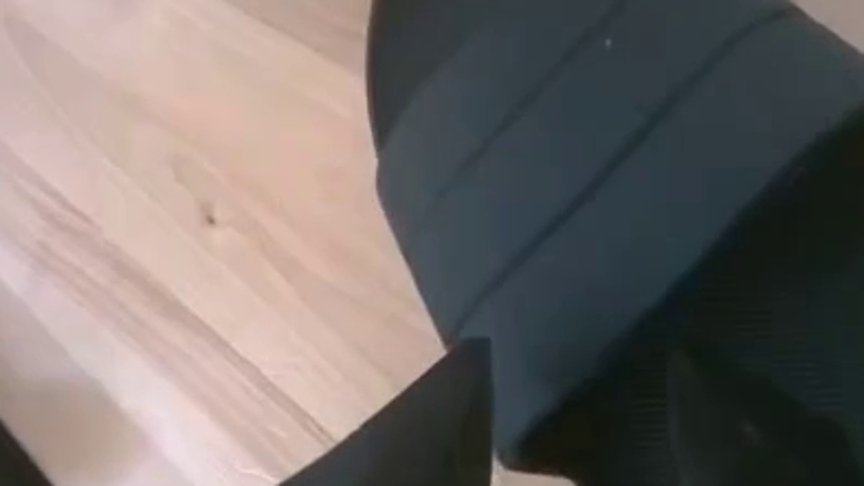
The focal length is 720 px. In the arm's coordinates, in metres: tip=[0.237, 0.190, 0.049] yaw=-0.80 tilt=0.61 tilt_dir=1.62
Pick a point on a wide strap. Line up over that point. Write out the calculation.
Wide strap: pixel (636, 181)
Spot straight below the gripper: (591, 365)
Gap right in the picture ~ 0.006 m
Gap up in the picture ~ 0.028 m
Picture right, in the arm's axes = (cos(yaw), sin(yaw)) = (cos(-0.80), sin(-0.80)) = (0.697, -0.717)
Picture up, in the arm's axes = (-sin(yaw), cos(yaw)) = (0.717, 0.697)
Move = gap right * picture right + gap up * picture up = 0.006 * (0.697, -0.717) + 0.028 * (0.717, 0.697) = (0.024, 0.015) m
Goal = tip + move = (0.237, 0.190) + (0.024, 0.015) = (0.261, 0.205) m
Length of the move = sqrt(0.024**2 + 0.015**2) = 0.028 m
Lined up before moving (within 0.02 m)? 0.028 >= 0.02, so no
